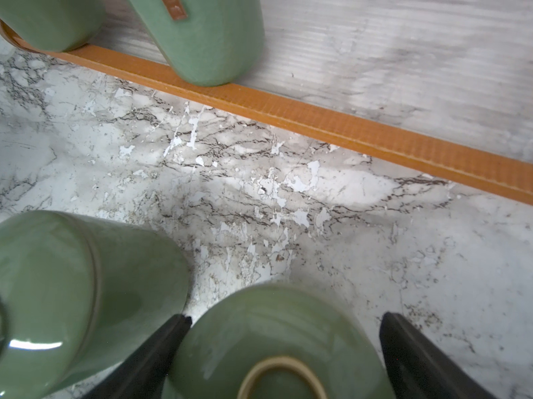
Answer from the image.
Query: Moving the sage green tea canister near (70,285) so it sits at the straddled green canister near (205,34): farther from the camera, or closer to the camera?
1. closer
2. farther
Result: 2.
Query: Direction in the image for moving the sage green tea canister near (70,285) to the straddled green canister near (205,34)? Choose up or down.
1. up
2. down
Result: 1.
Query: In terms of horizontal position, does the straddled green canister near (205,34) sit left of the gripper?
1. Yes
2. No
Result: 1.
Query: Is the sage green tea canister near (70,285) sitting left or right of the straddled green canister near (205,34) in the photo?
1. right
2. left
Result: 2.
